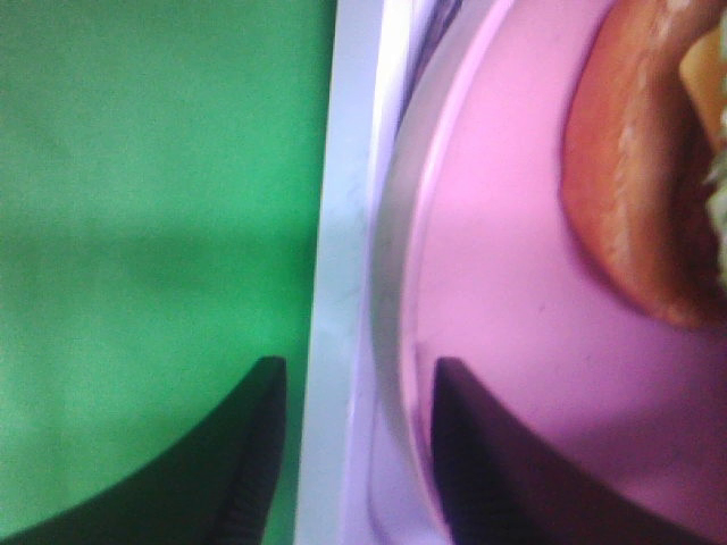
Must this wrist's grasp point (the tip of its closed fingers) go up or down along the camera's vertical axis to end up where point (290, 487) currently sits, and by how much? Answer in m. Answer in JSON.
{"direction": "down", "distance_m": 0.041}

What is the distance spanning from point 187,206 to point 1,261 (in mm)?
43

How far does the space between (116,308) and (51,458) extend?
41 millimetres

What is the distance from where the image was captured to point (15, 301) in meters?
0.13

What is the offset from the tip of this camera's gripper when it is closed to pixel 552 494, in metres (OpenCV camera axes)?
(0.024, 0.000, -0.048)

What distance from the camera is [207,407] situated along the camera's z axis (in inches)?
6.32

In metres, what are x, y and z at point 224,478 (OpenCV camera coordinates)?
(-0.018, 0.029, 0.073)

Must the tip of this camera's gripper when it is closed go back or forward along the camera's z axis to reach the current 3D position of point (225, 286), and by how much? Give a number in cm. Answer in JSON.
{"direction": "forward", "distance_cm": 3.6}

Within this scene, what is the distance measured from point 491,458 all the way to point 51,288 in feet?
0.35

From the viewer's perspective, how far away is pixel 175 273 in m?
0.15

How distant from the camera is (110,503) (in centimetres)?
6.6

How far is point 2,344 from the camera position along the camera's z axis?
0.13 m

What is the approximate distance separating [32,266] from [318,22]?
94 mm

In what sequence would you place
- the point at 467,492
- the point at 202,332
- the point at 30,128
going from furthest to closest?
the point at 202,332, the point at 30,128, the point at 467,492

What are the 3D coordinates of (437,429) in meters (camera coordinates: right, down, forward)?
(0.015, 0.036, 0.116)

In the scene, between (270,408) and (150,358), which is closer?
(270,408)

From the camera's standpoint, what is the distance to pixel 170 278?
5.86 inches

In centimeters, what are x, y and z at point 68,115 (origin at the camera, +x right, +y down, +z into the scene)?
(-6.7, -3.1, 13.1)

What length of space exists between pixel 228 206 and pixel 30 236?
4.6 cm

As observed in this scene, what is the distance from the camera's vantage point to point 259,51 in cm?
14.8

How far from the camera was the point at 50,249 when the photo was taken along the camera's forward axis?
134 millimetres

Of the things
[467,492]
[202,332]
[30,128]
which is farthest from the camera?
[202,332]

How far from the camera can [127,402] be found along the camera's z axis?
150mm

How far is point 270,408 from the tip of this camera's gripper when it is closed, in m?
0.03

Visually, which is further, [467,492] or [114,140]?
[114,140]

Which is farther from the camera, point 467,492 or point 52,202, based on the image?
point 52,202
